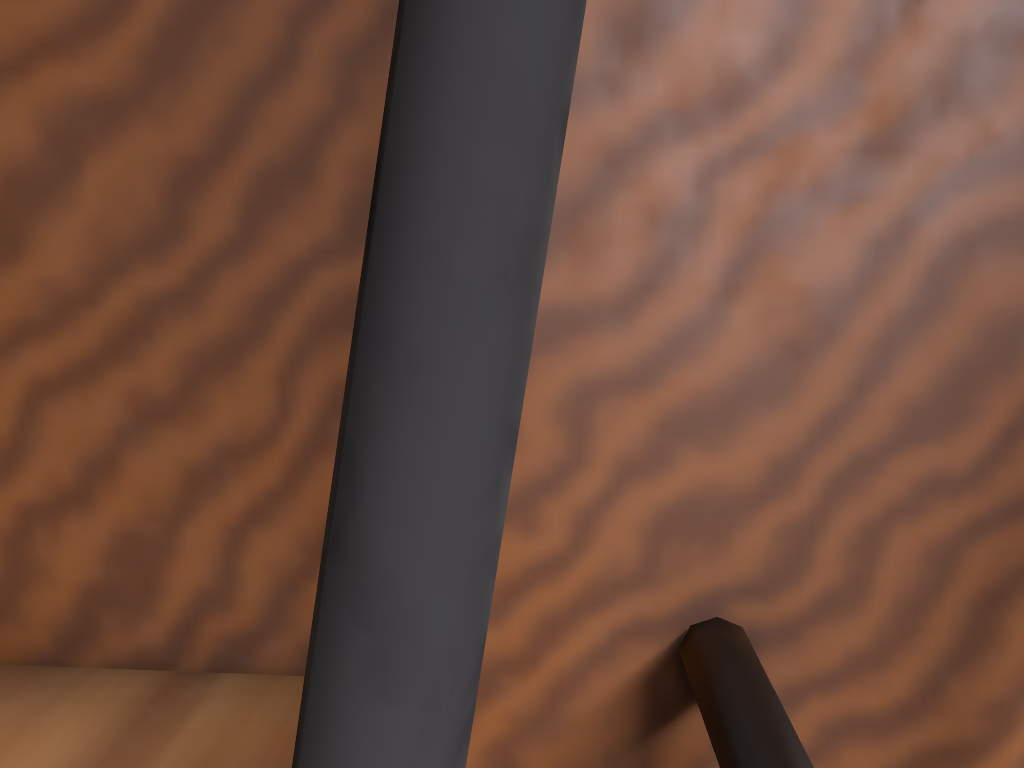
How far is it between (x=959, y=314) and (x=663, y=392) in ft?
0.361

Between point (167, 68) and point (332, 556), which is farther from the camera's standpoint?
point (167, 68)

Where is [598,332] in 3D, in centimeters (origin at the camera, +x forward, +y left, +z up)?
(23.7, -3.3, 1.9)

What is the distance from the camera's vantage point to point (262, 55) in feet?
0.733

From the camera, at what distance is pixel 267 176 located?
231mm

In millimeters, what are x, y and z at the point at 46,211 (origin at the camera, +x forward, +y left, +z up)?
(238, 177, 66)

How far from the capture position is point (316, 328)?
0.793 feet

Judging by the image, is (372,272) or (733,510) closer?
(372,272)

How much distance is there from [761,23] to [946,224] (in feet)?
0.317

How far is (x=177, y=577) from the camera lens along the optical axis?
0.871 ft

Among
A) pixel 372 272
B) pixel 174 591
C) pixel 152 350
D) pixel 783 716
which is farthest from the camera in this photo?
pixel 174 591

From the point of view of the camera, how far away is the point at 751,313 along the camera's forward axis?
233mm

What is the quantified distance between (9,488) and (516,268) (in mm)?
266

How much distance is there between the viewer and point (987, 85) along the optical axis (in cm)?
21.4

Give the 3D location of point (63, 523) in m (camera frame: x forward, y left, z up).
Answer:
(0.263, 0.189, -0.059)

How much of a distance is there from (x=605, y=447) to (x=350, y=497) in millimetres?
148

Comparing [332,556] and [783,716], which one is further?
[783,716]

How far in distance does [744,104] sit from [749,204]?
0.034 m

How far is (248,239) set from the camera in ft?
0.775

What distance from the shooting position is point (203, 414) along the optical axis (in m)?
0.251

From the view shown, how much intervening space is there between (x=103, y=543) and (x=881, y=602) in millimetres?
322

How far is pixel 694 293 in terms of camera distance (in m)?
0.232

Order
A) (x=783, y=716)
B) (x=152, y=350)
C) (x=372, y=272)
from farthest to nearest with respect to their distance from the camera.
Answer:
(x=152, y=350) → (x=783, y=716) → (x=372, y=272)
